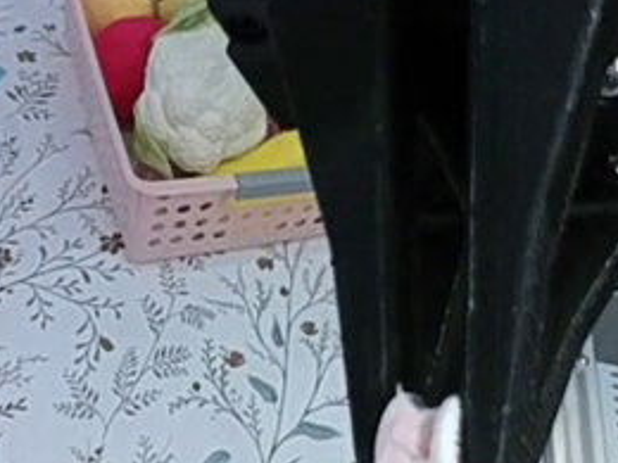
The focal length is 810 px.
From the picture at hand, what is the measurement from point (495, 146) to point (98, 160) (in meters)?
0.508

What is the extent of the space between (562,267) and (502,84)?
1.48 inches

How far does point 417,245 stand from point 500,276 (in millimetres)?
20

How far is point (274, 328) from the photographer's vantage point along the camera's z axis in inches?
20.40

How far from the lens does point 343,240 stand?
0.367 feet

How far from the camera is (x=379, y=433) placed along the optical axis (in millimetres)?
102

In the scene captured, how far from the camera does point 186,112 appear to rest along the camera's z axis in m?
0.518

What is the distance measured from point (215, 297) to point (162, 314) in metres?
0.037

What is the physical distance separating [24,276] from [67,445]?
0.120 m

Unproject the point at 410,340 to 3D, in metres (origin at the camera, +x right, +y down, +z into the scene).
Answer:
(0.014, 0.015, 0.109)

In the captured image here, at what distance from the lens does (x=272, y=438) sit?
0.466 metres

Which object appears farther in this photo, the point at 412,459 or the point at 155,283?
the point at 155,283

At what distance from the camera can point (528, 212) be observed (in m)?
0.099

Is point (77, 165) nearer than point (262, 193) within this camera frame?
No

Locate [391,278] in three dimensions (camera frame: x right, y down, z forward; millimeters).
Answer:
(11, 6, 108)

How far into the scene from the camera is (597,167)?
0.421 ft

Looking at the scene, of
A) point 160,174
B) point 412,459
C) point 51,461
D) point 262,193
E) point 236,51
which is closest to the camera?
point 412,459

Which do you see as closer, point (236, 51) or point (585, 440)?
point (236, 51)

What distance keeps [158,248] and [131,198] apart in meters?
0.053

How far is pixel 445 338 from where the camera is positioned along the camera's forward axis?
11.8cm

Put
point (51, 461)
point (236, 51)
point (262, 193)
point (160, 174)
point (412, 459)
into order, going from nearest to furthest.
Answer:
point (412, 459) < point (236, 51) < point (51, 461) < point (262, 193) < point (160, 174)

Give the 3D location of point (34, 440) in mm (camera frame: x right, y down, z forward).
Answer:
(-155, 117, 428)

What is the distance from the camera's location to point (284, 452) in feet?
1.515
